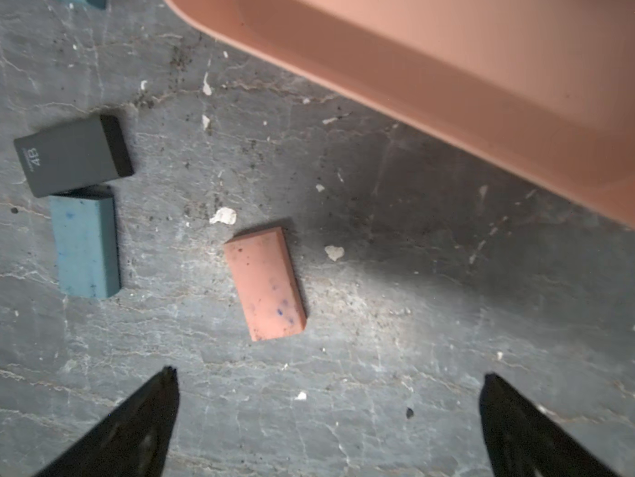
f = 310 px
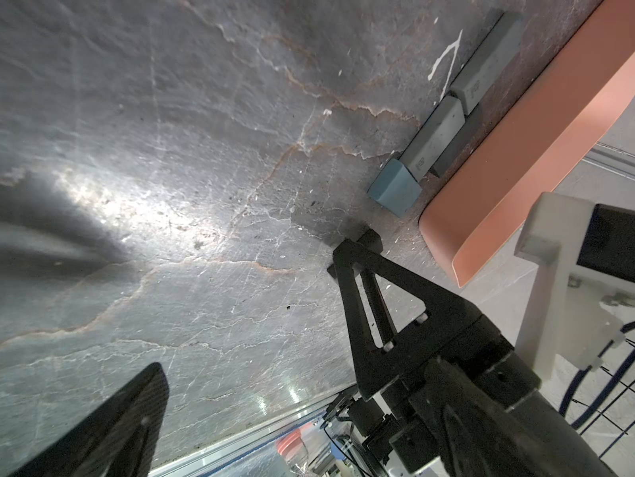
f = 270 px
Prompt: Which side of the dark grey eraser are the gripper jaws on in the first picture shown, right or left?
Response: right

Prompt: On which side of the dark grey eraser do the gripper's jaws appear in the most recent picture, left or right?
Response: left

